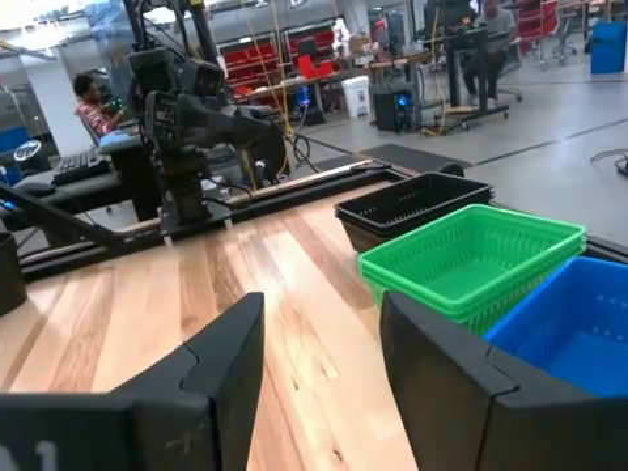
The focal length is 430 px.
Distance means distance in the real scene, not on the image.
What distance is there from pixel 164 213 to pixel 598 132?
3441mm

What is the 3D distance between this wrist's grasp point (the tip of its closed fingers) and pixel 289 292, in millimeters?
344

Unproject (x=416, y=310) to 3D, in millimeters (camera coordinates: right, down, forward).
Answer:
(22, 16, 93)

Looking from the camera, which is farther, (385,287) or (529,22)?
(529,22)

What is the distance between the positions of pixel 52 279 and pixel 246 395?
2.198ft

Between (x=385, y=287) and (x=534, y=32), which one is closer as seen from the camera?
(x=385, y=287)

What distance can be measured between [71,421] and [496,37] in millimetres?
4588

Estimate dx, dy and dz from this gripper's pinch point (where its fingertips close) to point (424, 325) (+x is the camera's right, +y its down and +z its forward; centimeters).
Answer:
(1.9, -0.1, -2.4)

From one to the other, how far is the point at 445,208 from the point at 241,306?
44.4 cm

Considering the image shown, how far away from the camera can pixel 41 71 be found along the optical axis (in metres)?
3.333

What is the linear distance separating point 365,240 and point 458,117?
3903 millimetres

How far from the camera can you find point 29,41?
3.295 meters

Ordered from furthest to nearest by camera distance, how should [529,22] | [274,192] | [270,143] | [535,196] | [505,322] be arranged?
[529,22] → [535,196] → [274,192] → [270,143] → [505,322]

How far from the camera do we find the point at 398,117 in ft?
13.142

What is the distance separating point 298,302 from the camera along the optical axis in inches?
16.88

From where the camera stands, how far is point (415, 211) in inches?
23.20

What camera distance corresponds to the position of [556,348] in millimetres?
312

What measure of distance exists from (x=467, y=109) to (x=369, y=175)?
3.625m

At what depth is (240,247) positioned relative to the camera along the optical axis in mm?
585

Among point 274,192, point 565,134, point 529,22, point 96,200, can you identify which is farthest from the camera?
point 529,22

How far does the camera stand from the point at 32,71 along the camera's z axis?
330.4 centimetres

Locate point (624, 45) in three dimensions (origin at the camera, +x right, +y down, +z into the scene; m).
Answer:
(2.946, -1.813, 4.230)

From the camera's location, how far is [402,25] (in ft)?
12.924

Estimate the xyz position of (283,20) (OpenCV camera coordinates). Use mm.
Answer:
(-280, -1925, 3765)

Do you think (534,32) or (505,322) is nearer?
(505,322)

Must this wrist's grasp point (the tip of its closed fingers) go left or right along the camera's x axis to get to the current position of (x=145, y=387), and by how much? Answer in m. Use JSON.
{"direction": "left", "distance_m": 0.026}

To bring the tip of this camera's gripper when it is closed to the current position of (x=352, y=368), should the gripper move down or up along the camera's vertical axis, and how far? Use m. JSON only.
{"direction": "down", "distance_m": 0.085}
